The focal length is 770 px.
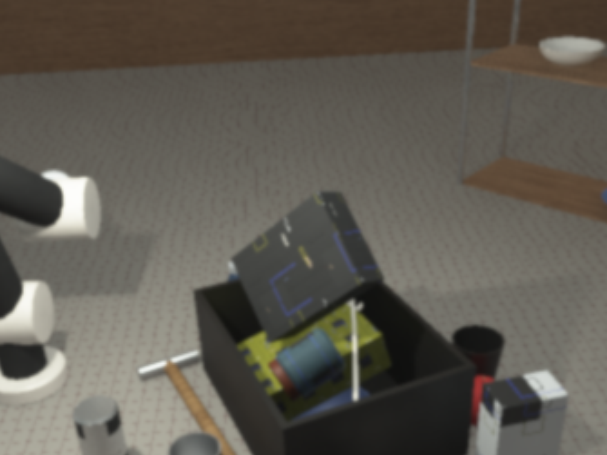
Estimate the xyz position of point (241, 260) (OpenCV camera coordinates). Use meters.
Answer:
(-0.099, 0.053, 1.246)

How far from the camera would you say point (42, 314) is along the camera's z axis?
131.2 cm

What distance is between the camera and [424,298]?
1.583 metres

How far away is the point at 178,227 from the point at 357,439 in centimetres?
100.4

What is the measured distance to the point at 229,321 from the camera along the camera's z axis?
136.1cm

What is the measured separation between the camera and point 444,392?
3.560 feet

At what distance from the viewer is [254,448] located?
3.798ft

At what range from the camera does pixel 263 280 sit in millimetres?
1220

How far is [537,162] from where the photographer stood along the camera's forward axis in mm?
2217

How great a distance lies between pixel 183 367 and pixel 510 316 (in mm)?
640

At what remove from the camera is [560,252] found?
68.19 inches

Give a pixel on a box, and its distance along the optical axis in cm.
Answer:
[307,267], 116.7 cm

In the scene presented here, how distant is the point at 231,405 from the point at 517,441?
0.462 m

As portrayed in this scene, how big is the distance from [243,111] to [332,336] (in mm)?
1635

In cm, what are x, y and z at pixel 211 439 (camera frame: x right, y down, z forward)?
(-13.6, 31.3, 112.1)
